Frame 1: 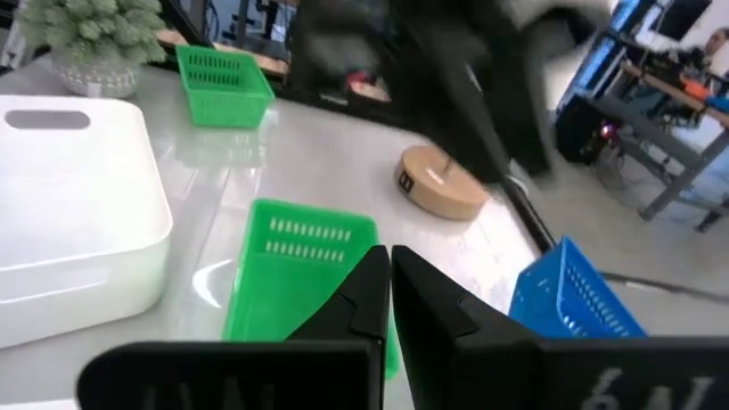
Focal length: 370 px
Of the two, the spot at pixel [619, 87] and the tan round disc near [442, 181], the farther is the spot at pixel [619, 87].
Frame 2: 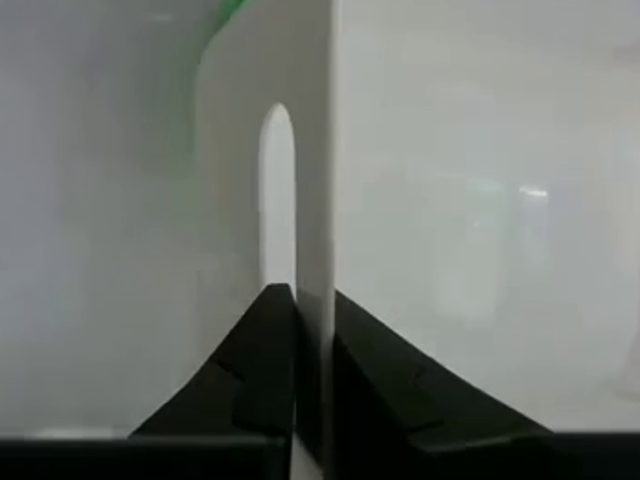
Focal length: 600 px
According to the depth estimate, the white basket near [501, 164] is 9.4 in from the camera.
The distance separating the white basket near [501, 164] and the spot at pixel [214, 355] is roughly 7.4 in.
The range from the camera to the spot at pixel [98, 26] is 14.8 in.
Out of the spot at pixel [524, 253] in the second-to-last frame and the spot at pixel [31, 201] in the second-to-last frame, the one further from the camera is the spot at pixel [524, 253] in the second-to-last frame.
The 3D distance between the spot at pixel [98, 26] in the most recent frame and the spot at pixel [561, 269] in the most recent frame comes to 12.2 in.
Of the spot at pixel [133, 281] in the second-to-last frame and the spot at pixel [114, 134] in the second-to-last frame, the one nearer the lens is the spot at pixel [133, 281] in the second-to-last frame.
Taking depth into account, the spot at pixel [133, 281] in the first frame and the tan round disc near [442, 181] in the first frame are 15.0 in apart.
